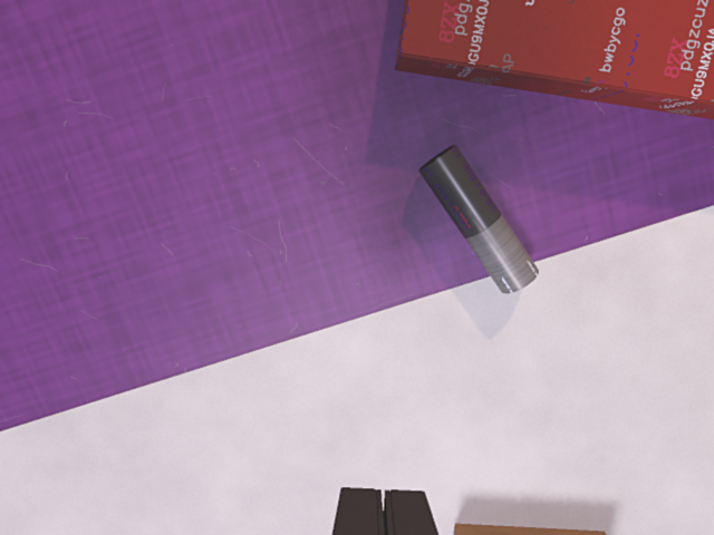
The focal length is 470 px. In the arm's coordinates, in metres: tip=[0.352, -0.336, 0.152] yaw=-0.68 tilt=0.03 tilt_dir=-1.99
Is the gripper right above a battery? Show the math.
Battery: at (479, 220)
Spot straight below the gripper: (371, 371)
Error right in the picture ≈ 0.039 m
Error up in the picture ≈ 0.075 m
Picture right, in the arm's axes = (cos(yaw), sin(yaw)) = (cos(-0.68), sin(-0.68)) = (0.778, -0.629)
Picture up, in the arm's axes = (-sin(yaw), cos(yaw)) = (0.629, 0.778)
Move = error right * picture right + error up * picture up = 0.039 * (0.778, -0.629) + 0.075 * (0.629, 0.778) = (0.078, 0.034) m
Goal = tip + move = (0.352, -0.336) + (0.078, 0.034) = (0.430, -0.302) m
Length of the move = sqrt(0.078^2 + 0.034^2) = 0.085 m
Lined up (within 0.02 m)? 0.085 >= 0.02, so no
